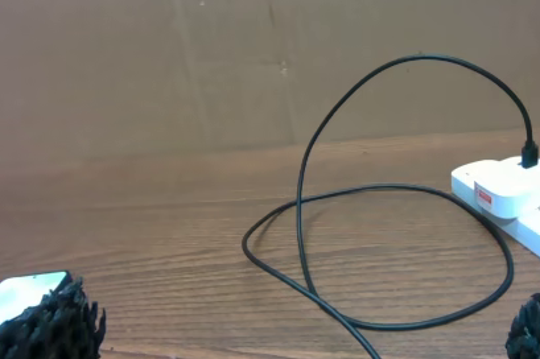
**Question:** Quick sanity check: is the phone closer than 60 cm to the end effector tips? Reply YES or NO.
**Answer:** YES

